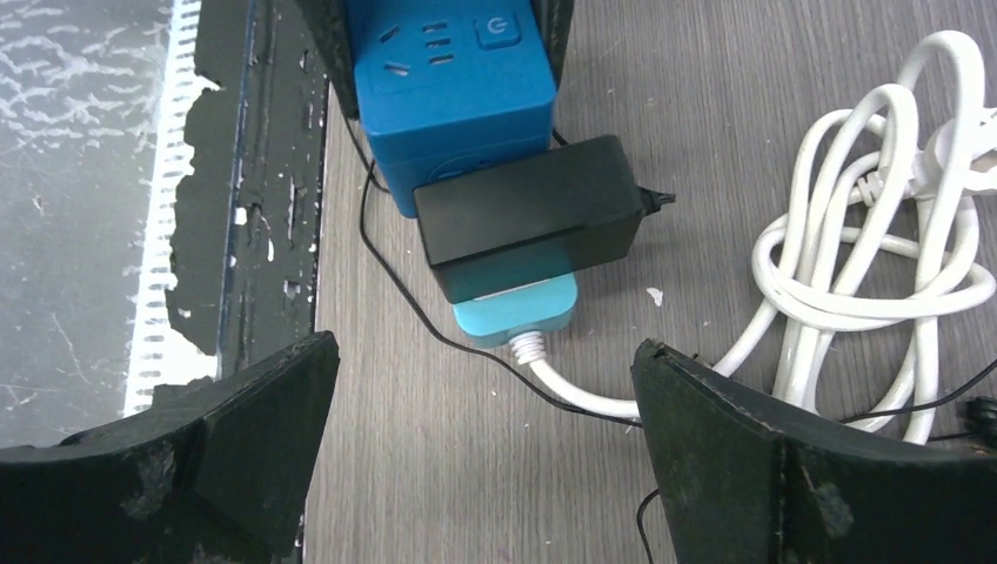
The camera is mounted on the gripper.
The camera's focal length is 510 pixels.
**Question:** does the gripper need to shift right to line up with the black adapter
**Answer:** yes

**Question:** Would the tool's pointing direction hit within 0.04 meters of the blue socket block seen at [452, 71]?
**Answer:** no

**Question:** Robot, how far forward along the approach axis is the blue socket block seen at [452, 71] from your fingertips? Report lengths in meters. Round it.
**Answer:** ~0.07 meters

